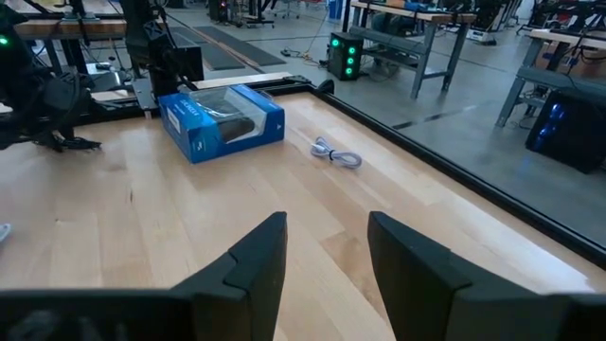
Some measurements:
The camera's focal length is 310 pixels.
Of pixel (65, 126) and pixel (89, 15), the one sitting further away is pixel (89, 15).
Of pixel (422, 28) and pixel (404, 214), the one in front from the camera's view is pixel (404, 214).
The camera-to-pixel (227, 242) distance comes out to 15.0 inches.
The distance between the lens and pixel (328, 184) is 19.7 inches.
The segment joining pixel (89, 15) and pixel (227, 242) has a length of 74.3 inches.
